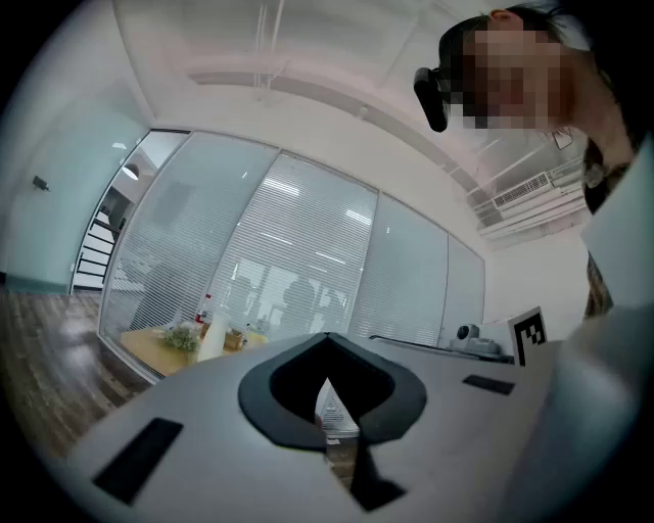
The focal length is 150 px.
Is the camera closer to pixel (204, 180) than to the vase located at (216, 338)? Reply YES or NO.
NO.

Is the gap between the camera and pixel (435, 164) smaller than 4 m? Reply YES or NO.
YES.

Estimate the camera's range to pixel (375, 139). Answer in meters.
1.760 m from the camera.

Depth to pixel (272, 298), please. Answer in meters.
Roughly 1.049 m from the viewpoint.

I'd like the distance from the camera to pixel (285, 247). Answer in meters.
1.159 m, roughly.

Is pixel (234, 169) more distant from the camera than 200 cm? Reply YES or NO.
NO.

